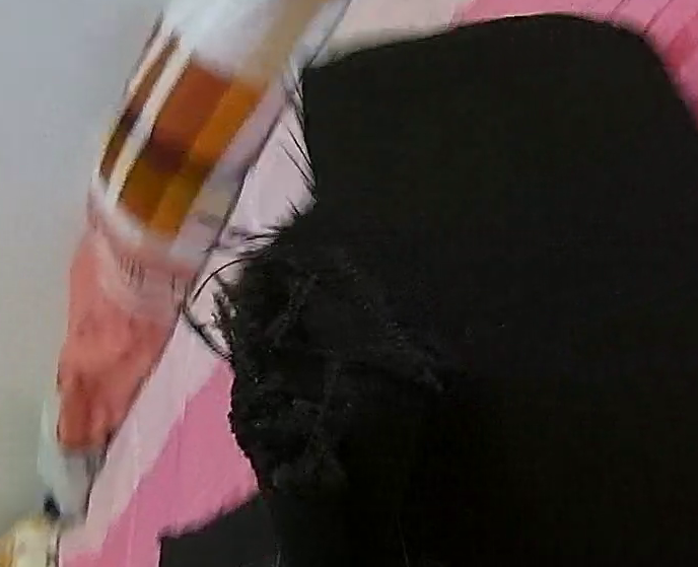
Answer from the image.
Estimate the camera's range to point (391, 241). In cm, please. ~16.7 cm
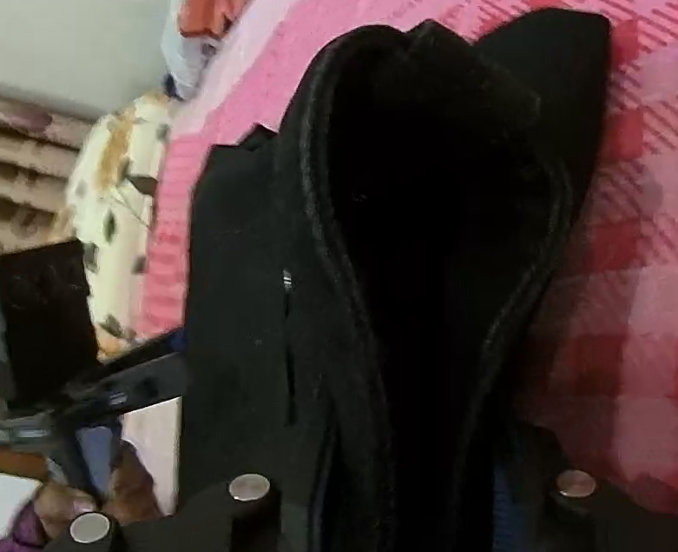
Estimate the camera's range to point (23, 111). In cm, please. ~121.3 cm
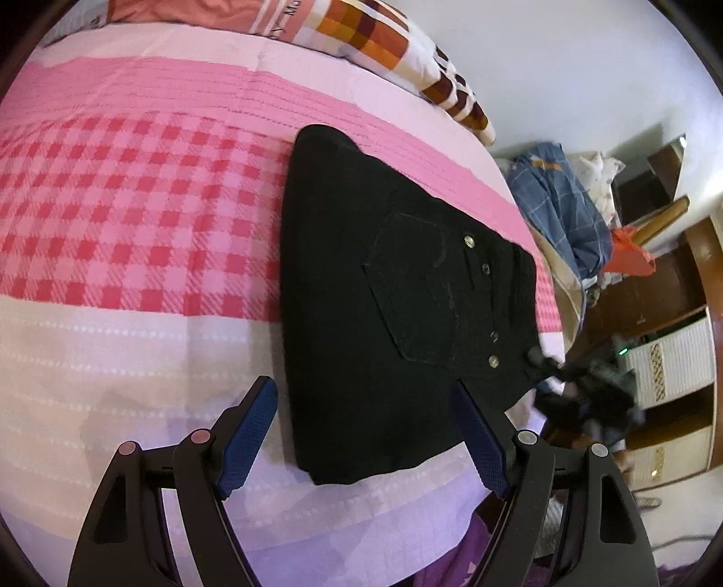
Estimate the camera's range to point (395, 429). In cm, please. ~15.1 cm
